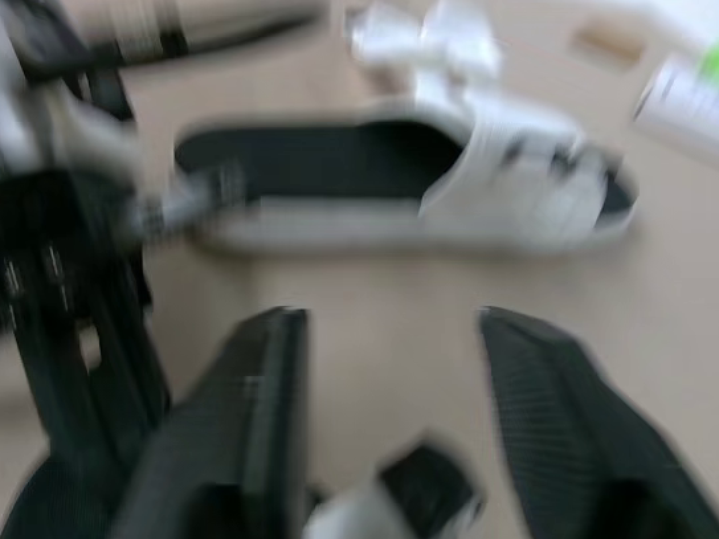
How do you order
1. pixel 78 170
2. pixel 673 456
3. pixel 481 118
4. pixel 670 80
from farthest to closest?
pixel 670 80
pixel 481 118
pixel 78 170
pixel 673 456

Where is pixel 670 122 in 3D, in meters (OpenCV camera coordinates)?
(0.245, -0.116, 0.412)

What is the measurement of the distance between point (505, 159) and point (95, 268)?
0.528 ft

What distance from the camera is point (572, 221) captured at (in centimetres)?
25.1

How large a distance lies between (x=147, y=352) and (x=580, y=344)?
10.6 centimetres

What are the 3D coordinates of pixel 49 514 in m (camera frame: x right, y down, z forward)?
(-0.074, 0.058, 0.118)

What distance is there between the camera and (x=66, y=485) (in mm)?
122

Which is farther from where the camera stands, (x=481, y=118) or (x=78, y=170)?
(x=481, y=118)

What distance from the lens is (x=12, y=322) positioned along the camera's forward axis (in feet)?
0.389

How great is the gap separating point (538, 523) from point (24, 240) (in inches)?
4.66

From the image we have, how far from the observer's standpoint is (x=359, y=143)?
237mm

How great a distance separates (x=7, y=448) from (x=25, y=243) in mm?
84

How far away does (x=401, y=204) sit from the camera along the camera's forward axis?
0.221 metres

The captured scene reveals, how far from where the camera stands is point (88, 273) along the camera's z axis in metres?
0.126

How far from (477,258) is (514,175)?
0.043 metres

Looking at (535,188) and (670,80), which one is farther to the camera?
(670,80)

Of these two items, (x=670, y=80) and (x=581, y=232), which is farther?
(x=670, y=80)

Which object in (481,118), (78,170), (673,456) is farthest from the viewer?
(481,118)

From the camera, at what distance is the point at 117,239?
13.3cm

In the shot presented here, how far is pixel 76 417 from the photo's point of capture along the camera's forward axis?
12.2 centimetres

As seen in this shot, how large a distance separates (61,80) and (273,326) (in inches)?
3.75

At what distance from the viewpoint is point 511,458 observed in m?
0.086

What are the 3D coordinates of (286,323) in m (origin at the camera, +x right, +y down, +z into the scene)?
(-0.012, 0.009, 0.081)
